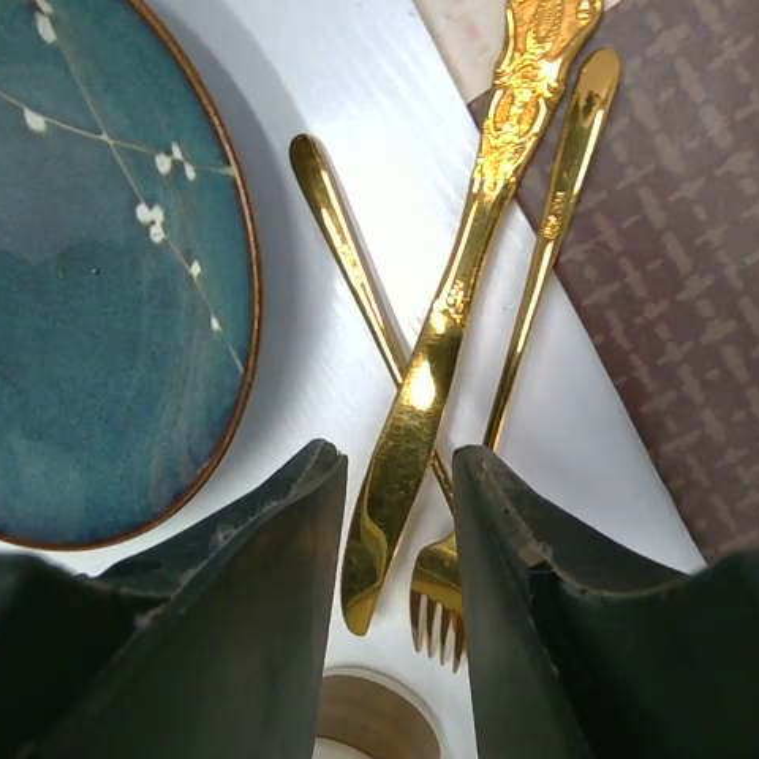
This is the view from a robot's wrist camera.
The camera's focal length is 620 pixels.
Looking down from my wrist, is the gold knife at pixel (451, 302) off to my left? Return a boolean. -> False
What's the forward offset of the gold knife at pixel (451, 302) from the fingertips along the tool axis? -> Looks like 60 millimeters.
